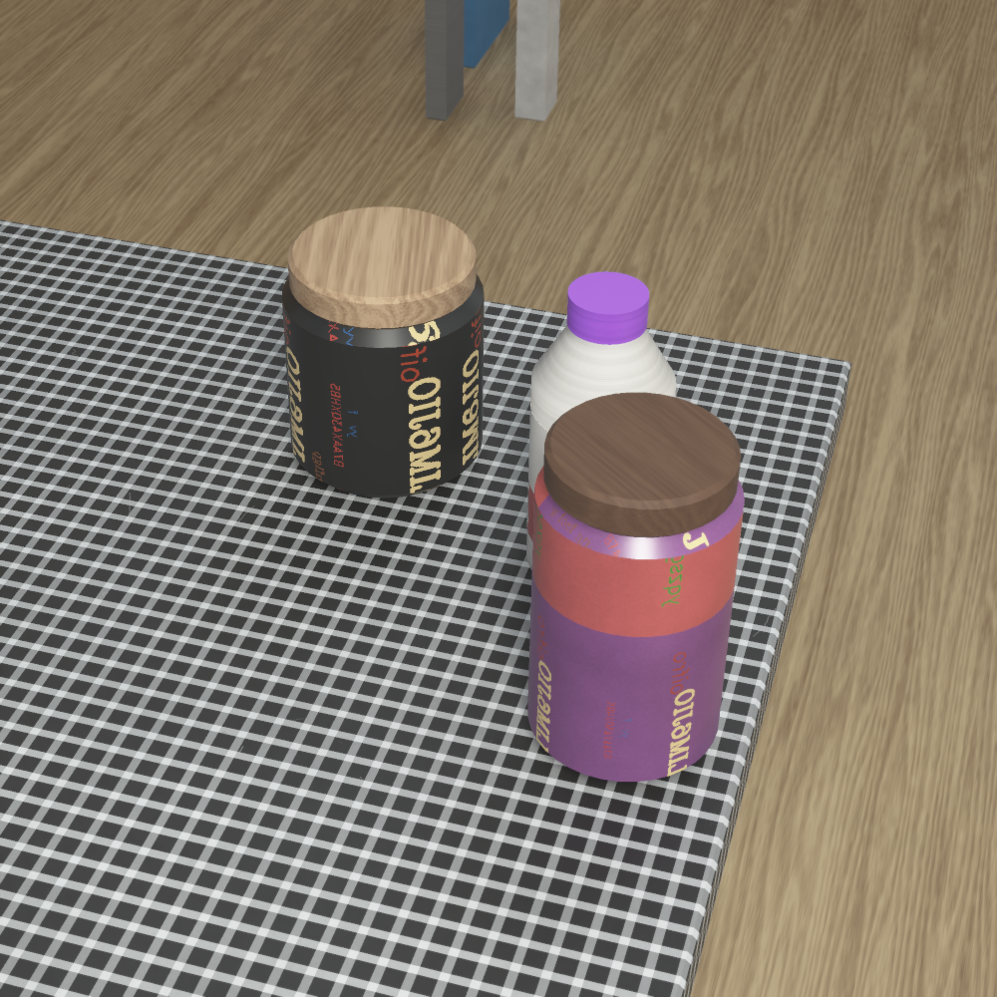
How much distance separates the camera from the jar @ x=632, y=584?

Roughly 61.8 centimetres from the viewpoint.

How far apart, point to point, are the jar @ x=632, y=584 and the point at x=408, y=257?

They're about 21.5 centimetres apart.

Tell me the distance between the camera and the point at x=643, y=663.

63.9 centimetres from the camera.

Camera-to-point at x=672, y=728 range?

About 66.1 centimetres.

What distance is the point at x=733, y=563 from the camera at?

Approximately 63.8 centimetres.

